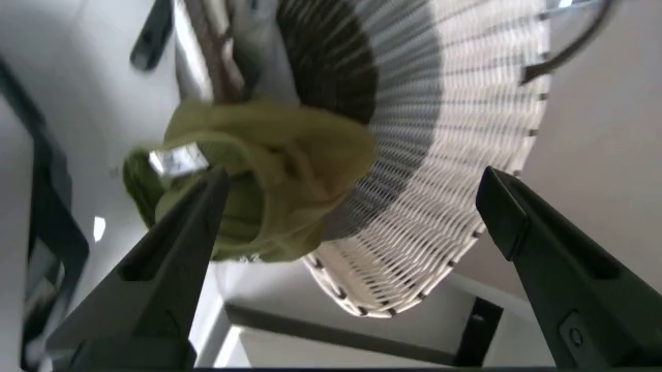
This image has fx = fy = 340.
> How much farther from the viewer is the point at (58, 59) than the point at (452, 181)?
10.2 centimetres.
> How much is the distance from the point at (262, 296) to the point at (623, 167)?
81.2 centimetres.
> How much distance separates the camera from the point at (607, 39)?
83.9 centimetres.
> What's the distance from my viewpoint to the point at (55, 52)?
50.5 centimetres.
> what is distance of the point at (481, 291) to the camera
90.8 centimetres.
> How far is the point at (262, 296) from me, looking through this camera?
70.6 centimetres.
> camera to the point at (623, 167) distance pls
71.1 centimetres.
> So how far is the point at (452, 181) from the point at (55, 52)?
60.8 centimetres.
